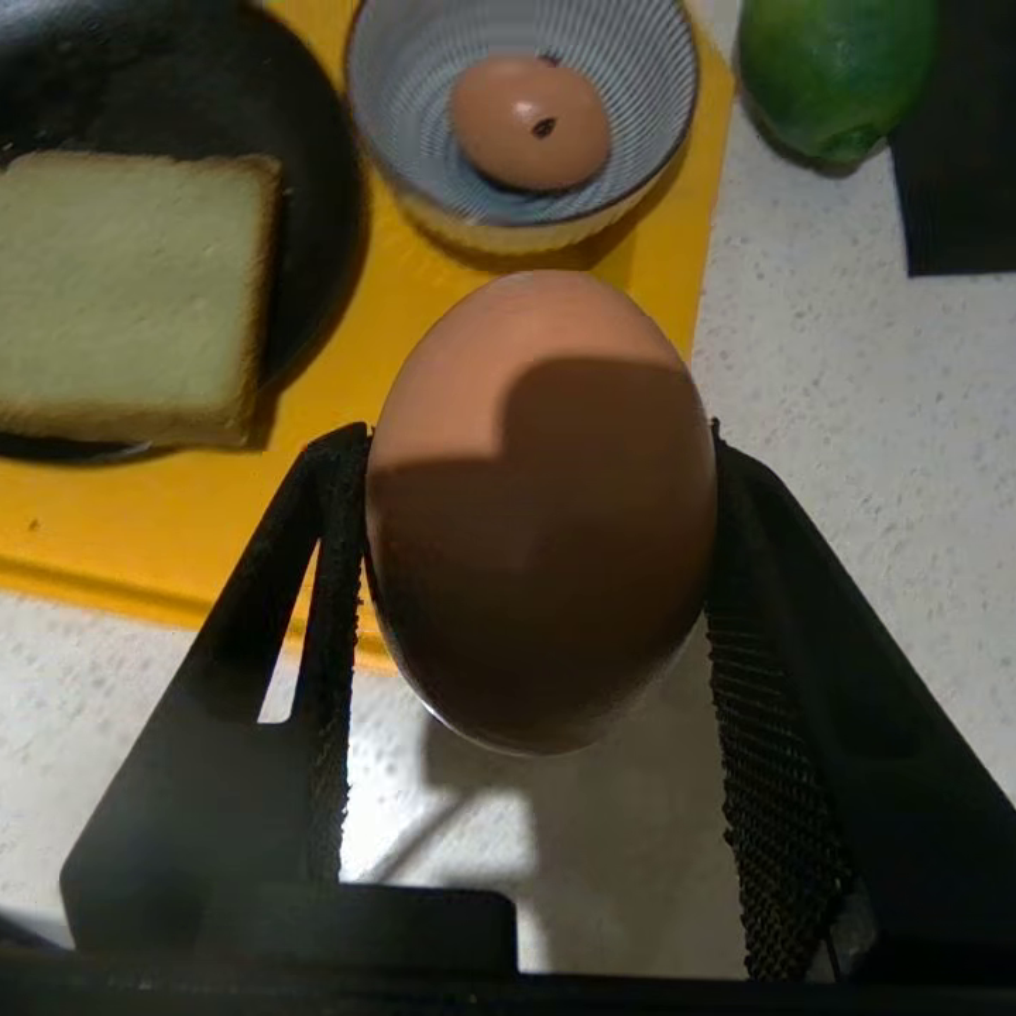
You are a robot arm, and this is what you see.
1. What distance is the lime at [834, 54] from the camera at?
30.9 cm
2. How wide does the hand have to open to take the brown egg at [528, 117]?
5.3 cm
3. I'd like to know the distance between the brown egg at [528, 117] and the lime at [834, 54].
10.9 cm
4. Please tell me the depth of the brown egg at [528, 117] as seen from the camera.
30.6 cm
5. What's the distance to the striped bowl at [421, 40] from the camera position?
30.9 cm
